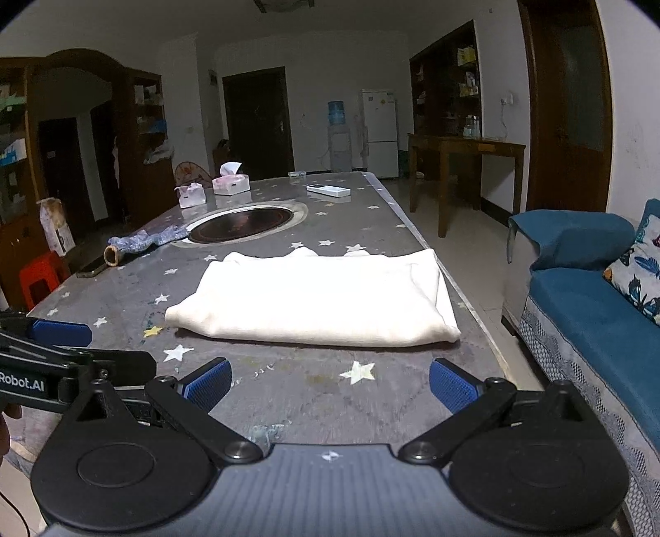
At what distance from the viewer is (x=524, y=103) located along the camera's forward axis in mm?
1741

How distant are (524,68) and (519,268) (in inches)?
72.61

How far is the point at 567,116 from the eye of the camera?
146.1 cm

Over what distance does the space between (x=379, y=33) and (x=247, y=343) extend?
545.1 centimetres

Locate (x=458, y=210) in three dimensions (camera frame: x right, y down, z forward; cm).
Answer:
(133.9, -78.5, 293.0)

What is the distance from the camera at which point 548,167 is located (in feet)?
5.800

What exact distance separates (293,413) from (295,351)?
0.067m

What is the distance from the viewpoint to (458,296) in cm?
31.5

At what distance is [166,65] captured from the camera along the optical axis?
308.1 cm

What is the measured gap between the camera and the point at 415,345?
0.798ft

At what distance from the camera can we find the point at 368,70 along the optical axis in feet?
13.146

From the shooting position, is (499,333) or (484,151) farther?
(484,151)

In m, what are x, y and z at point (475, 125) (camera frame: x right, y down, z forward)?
(1.354, -1.483, 2.340)

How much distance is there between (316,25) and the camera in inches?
139.90

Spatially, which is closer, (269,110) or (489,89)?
(489,89)

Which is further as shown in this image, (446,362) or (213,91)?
(213,91)

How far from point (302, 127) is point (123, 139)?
2.781m
